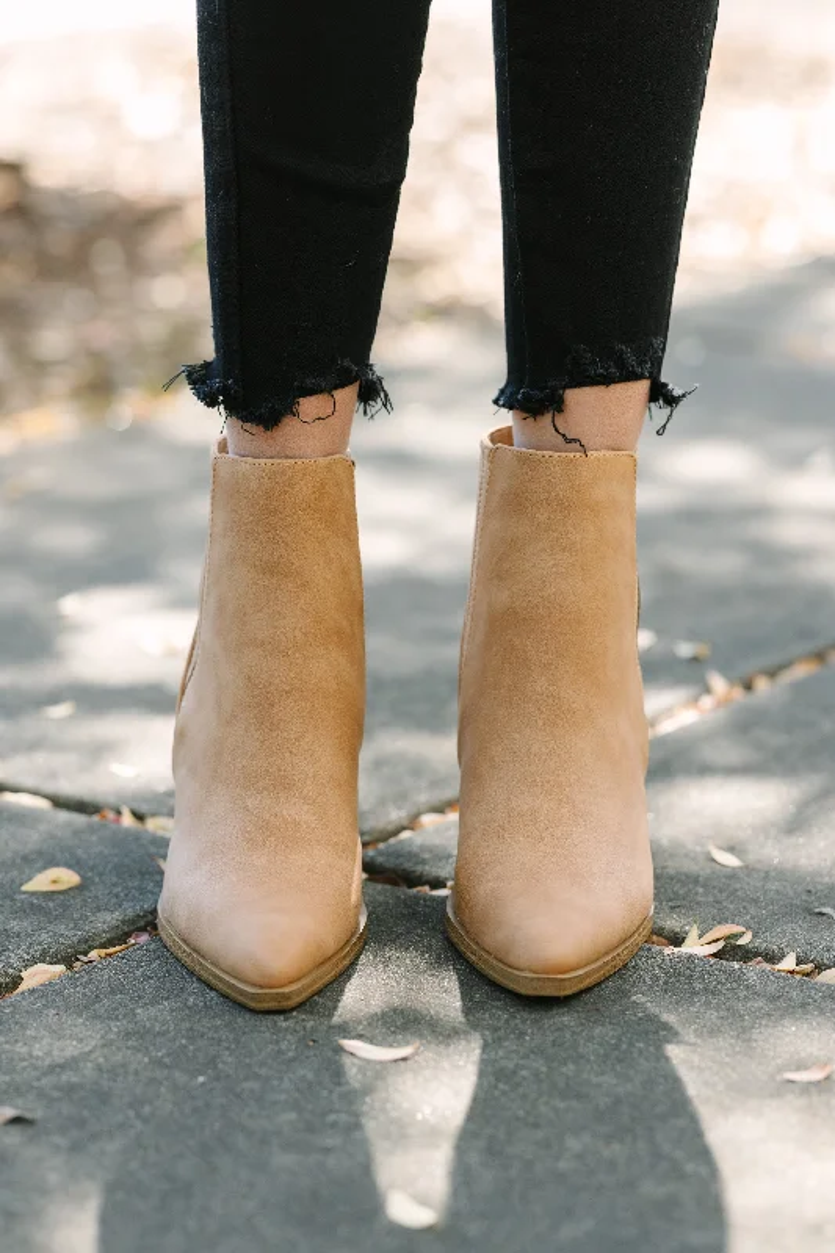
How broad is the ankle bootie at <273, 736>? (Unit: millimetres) 87
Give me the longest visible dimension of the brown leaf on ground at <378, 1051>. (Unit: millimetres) 34
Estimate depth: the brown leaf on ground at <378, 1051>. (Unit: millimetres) 1079
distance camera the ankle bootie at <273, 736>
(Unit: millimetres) 1149
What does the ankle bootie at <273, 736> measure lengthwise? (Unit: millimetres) 255
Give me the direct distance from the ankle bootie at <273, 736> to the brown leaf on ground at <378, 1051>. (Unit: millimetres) 162
